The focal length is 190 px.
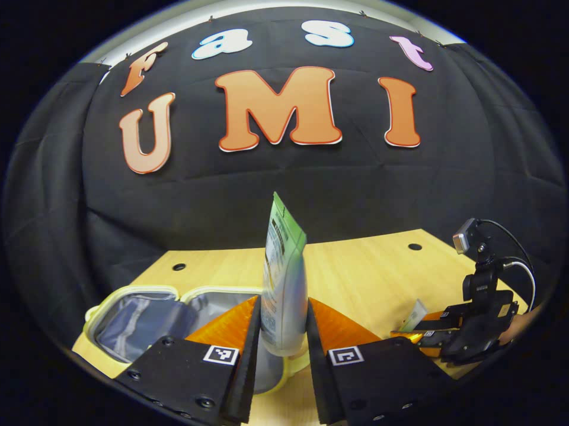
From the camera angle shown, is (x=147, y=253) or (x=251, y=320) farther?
(x=147, y=253)

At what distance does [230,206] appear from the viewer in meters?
0.638

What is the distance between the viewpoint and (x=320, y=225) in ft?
2.246

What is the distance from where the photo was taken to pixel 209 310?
0.372m

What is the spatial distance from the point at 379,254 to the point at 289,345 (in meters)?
0.582

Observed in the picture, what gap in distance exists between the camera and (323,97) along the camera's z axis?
1.539 feet

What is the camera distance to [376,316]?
12.79 inches

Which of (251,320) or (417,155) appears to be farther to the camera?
(417,155)

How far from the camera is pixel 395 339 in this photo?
6.2 centimetres

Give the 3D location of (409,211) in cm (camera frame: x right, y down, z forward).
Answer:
(52.6, -0.9, 66.3)

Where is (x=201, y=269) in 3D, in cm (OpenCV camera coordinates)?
(-29.3, 22.5, 58.7)

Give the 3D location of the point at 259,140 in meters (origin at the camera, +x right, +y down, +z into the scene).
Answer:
(-0.078, -0.255, 0.538)

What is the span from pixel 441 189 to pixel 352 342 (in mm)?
878

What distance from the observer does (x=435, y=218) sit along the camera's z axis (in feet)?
2.226

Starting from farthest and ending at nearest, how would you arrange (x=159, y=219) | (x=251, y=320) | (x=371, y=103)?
(x=159, y=219)
(x=371, y=103)
(x=251, y=320)

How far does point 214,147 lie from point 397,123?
0.630 m

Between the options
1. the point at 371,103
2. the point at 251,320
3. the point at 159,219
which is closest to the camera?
the point at 251,320

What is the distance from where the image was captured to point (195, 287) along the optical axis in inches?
19.20

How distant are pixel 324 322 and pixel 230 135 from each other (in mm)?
586

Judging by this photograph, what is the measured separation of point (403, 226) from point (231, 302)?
73.3cm

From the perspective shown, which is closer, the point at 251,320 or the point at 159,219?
the point at 251,320

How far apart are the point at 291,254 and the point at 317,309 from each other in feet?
0.202

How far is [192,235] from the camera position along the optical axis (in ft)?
2.277
